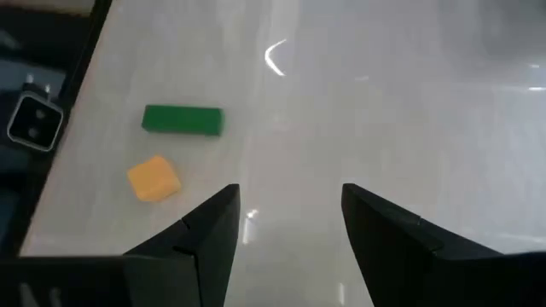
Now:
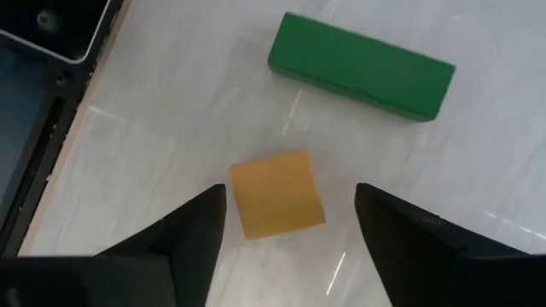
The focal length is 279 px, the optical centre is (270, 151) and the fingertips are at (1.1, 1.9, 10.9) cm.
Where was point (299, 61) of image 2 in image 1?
[156, 123]
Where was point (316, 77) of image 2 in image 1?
[164, 127]
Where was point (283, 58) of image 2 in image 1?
[150, 123]
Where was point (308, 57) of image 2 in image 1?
[159, 120]
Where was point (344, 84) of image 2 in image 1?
[176, 127]
